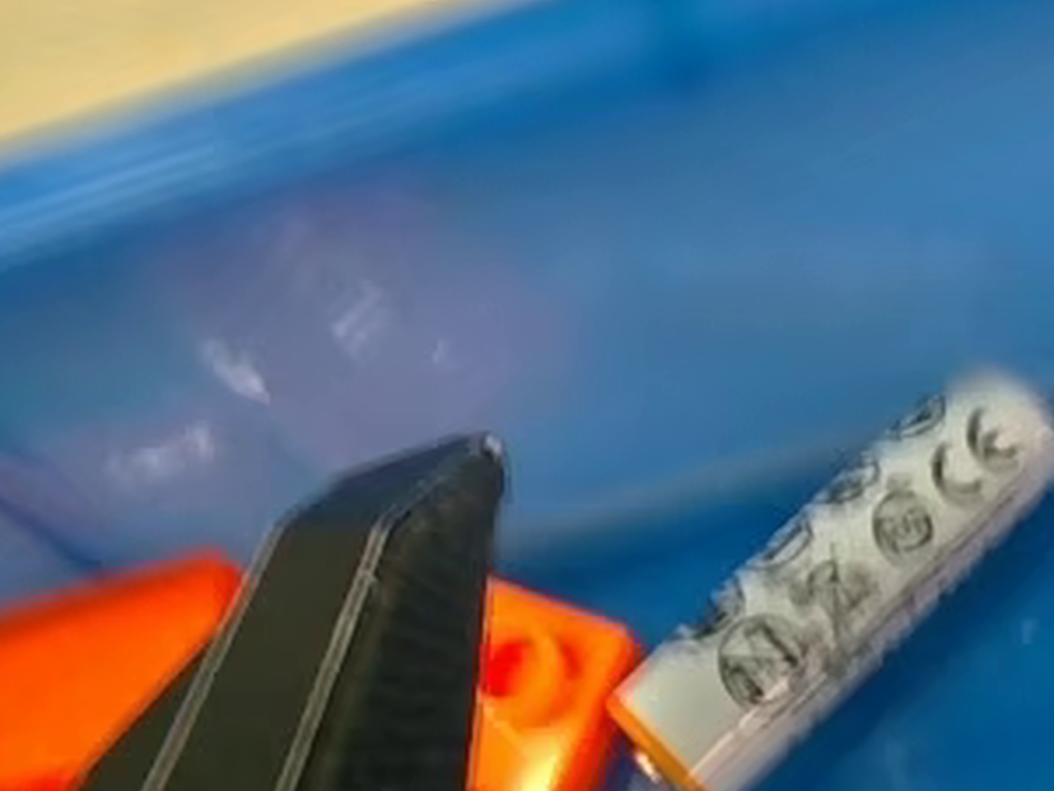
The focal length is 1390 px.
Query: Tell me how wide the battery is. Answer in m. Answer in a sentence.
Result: It measures about 0.016 m.
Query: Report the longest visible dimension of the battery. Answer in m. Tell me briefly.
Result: 0.054 m.
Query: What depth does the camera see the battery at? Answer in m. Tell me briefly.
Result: Close to 0.134 m.
